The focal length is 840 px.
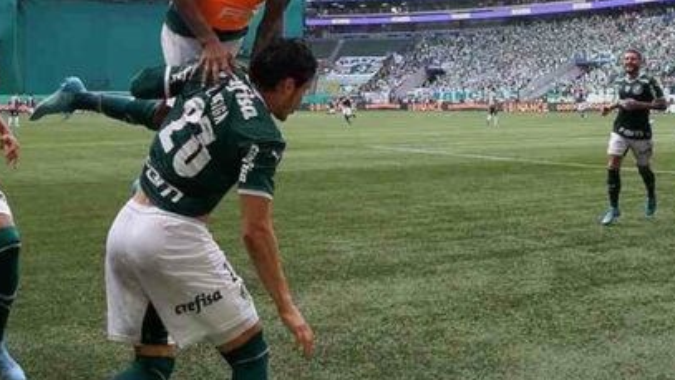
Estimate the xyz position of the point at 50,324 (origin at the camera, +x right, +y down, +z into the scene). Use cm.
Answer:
(-191, 90, 543)

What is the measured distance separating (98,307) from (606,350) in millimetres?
3321

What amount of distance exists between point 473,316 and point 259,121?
137 inches

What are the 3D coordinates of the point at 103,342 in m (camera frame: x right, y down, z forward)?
(-1.45, 0.95, 5.10)

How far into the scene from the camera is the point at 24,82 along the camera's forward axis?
135 feet

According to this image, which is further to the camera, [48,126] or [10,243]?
[48,126]

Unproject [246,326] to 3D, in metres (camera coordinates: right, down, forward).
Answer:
(-0.32, 0.48, 2.96)

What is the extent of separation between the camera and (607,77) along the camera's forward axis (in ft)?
202

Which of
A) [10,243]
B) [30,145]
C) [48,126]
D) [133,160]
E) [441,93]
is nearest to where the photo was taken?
[10,243]

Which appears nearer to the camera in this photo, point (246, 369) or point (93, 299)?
point (246, 369)

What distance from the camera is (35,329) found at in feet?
17.4

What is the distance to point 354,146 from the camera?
76.9 feet

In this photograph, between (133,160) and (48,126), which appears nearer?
(133,160)

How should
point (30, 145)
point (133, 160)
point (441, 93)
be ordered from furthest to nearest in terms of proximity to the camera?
point (441, 93) > point (30, 145) > point (133, 160)

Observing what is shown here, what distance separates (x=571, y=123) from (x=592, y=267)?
32731 millimetres

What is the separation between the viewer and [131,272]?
2.98 m

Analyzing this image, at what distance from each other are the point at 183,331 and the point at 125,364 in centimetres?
196

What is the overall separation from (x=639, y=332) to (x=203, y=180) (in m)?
3.68

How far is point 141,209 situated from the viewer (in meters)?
2.97

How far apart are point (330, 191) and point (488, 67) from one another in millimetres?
60036

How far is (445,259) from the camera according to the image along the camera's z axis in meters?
7.92

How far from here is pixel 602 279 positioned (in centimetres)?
727

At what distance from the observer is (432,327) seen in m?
5.59
